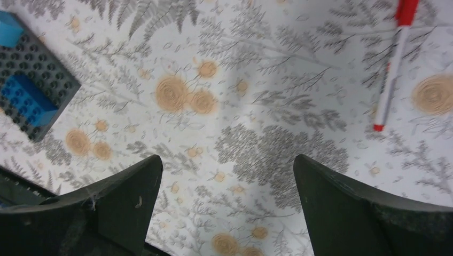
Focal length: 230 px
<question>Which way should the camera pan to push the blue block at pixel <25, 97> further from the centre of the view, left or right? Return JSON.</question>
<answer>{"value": "right"}</answer>
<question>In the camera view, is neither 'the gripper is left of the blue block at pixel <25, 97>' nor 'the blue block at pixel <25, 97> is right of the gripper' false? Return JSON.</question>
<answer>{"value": "no"}</answer>
